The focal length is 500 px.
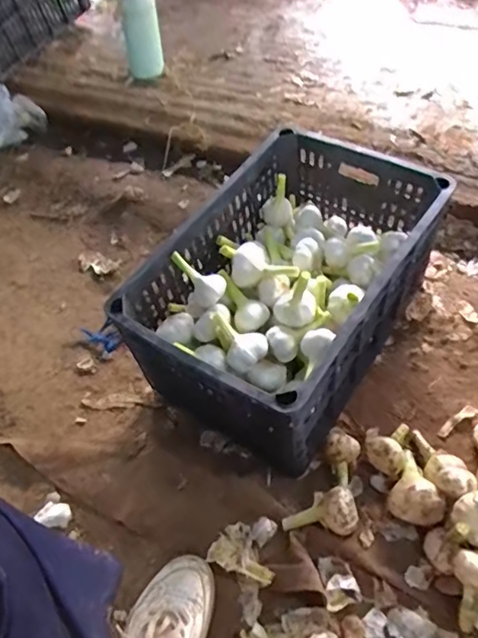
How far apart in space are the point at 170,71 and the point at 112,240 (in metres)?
0.558

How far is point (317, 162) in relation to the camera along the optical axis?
82.9cm

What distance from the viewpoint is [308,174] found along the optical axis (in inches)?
33.57

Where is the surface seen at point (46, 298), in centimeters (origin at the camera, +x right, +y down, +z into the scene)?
(-38.6, -4.2, 99.4)

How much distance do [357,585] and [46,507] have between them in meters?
0.447

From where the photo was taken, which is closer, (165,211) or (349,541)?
(349,541)

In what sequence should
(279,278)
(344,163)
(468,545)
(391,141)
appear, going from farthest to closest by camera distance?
(391,141)
(344,163)
(279,278)
(468,545)

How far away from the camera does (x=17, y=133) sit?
126.2 centimetres

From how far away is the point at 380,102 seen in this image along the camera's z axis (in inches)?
45.45

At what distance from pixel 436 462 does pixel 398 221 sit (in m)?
0.386

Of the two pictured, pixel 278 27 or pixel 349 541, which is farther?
pixel 278 27

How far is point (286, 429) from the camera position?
0.715 meters

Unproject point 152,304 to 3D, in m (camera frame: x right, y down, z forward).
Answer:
(-0.126, -0.022, 0.720)

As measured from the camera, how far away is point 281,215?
0.842 meters

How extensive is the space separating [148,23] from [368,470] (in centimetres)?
112.7

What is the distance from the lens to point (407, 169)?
76.3 centimetres

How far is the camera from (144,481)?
0.729 meters

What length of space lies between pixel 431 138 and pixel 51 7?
1128 mm

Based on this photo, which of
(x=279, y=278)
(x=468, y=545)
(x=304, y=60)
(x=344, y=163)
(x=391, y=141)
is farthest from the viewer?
(x=304, y=60)

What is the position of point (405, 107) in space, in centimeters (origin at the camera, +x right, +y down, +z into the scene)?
(38.1, -48.4, 113.5)

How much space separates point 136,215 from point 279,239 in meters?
0.393

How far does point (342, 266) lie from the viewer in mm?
750

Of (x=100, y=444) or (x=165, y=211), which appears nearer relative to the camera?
(x=100, y=444)
